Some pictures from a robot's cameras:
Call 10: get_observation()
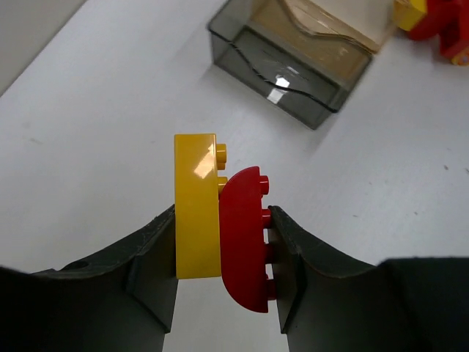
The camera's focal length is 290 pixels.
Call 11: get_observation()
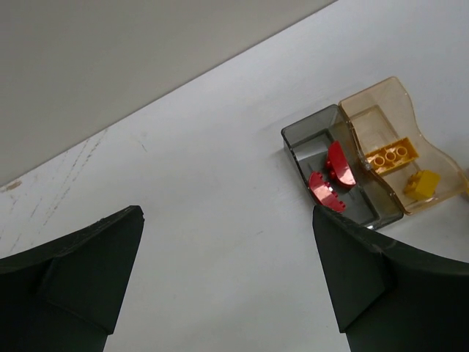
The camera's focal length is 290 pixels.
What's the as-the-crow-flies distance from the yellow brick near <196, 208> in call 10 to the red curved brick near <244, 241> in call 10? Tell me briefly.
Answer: The distance is about 25mm.
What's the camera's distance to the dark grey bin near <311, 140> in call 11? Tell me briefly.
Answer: Approximately 421mm.
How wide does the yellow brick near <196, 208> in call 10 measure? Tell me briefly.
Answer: Looks like 19mm.
